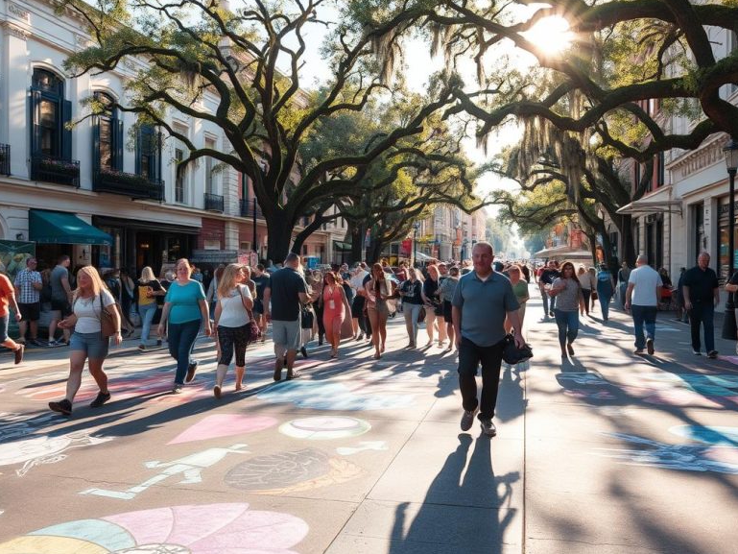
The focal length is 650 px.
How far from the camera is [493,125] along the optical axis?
1452cm

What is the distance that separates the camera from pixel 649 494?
4.26m

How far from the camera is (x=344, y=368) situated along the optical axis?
33.8ft

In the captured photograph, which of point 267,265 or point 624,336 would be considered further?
point 267,265

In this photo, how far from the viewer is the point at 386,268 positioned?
24.6 metres

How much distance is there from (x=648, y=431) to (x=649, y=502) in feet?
6.62

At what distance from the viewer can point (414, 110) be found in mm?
23678

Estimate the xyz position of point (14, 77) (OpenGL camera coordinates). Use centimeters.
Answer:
(-1123, 634, -2111)

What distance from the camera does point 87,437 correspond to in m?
6.02

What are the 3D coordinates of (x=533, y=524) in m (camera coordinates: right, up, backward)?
(0.96, -1.45, -3.78)

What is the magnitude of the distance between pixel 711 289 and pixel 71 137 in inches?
854

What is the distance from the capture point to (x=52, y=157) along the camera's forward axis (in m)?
22.6

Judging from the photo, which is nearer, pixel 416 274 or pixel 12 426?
pixel 12 426

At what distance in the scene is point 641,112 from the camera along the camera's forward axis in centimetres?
1748

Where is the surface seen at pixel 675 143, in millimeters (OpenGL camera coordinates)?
(6642, 2894, -13829)

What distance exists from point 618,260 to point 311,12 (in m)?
22.4

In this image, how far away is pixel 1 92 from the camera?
68.2 feet

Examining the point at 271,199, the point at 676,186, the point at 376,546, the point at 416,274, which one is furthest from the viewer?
the point at 676,186

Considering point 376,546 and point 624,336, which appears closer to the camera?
point 376,546

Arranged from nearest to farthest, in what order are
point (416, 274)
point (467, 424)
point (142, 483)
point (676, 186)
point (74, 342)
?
point (142, 483)
point (467, 424)
point (74, 342)
point (416, 274)
point (676, 186)

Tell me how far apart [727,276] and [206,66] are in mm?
16413

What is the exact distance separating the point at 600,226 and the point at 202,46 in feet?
65.9

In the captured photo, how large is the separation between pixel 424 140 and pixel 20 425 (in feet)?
74.1
